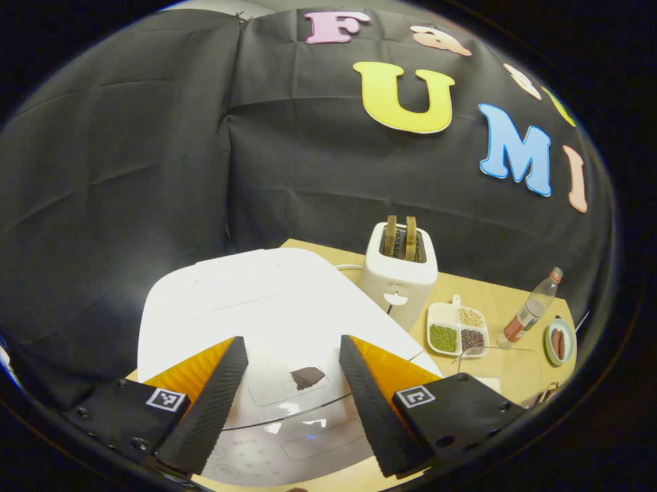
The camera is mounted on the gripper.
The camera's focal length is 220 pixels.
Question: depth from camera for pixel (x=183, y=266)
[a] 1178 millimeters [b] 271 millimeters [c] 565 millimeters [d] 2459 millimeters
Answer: c

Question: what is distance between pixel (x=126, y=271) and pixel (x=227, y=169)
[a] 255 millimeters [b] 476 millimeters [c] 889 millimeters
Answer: b

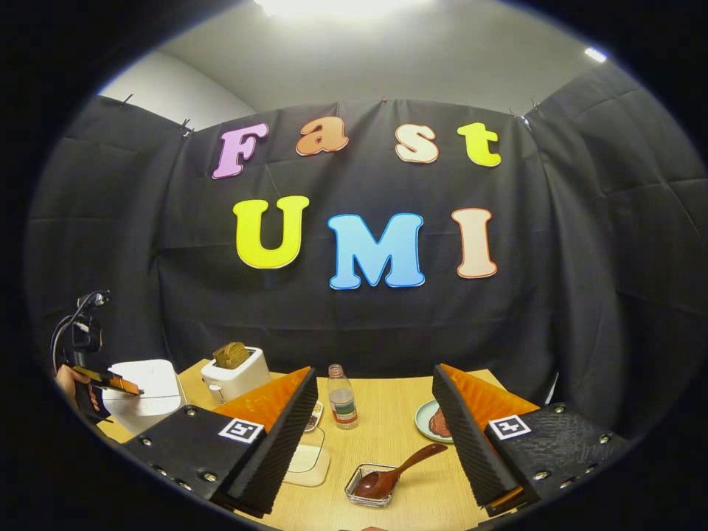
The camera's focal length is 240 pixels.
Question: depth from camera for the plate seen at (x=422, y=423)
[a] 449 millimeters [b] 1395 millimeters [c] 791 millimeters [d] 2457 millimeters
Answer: a

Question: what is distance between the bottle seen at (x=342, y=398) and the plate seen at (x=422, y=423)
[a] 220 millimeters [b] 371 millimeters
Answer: a

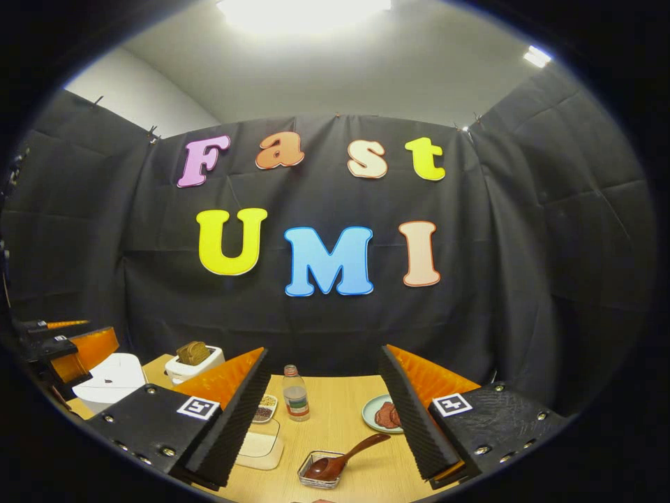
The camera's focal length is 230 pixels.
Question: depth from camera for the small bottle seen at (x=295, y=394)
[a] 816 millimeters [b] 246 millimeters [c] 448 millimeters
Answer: c

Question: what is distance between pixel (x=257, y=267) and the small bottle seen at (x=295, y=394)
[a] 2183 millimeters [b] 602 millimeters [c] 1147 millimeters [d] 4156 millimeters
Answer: b

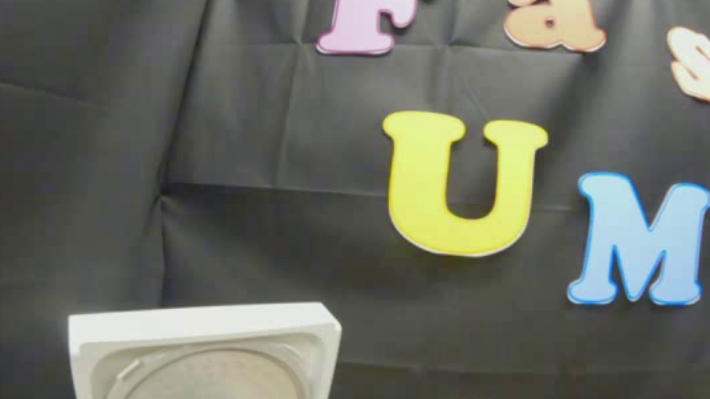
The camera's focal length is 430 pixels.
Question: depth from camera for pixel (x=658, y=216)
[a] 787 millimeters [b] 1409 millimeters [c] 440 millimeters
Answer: a

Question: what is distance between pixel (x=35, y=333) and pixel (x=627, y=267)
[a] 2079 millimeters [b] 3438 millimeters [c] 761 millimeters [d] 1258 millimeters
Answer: d

